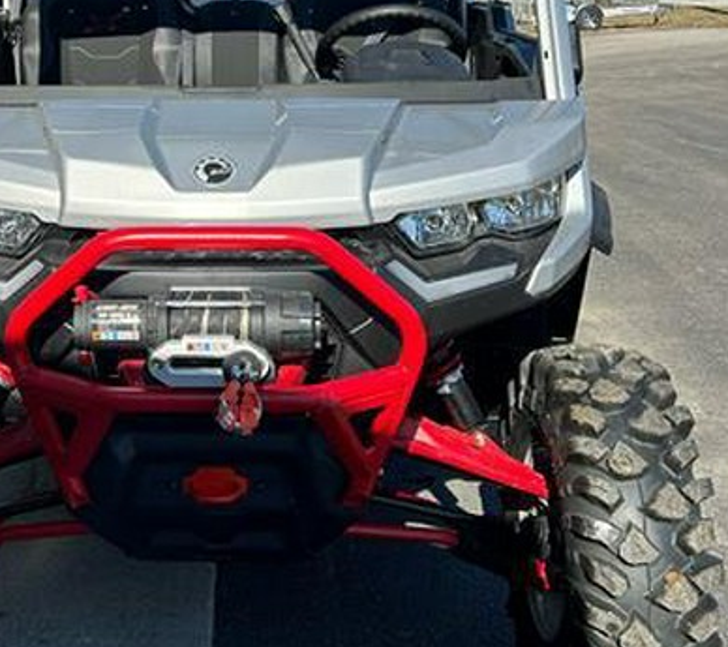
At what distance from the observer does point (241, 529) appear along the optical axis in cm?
236

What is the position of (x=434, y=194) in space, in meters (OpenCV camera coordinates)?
(0.13, -0.25, 2.27)

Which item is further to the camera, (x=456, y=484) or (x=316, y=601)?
(x=456, y=484)

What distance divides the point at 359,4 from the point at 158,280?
1.66 metres

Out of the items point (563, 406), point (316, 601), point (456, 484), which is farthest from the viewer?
point (456, 484)

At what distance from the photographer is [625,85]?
1781 centimetres

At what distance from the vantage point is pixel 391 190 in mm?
2248

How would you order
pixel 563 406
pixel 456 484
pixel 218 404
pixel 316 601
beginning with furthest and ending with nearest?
pixel 456 484
pixel 316 601
pixel 563 406
pixel 218 404

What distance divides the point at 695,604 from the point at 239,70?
5.69 feet

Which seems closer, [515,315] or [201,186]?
[201,186]

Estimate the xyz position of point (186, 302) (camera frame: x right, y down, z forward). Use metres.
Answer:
(-0.33, -0.04, 2.21)

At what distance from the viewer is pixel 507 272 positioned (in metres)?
2.40

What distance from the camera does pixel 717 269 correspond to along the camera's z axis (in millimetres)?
6899

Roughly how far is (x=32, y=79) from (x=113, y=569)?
1.43m

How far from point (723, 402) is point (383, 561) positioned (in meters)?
1.95

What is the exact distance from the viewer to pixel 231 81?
10.5 ft

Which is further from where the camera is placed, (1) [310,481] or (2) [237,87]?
(2) [237,87]

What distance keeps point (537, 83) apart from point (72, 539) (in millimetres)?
1974

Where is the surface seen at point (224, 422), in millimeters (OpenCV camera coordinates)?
(-255, 180, 2149)

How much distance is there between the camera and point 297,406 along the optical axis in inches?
87.6

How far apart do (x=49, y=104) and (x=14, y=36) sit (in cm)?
93

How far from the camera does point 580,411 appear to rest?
2546 millimetres

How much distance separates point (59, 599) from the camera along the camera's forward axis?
10.6 feet
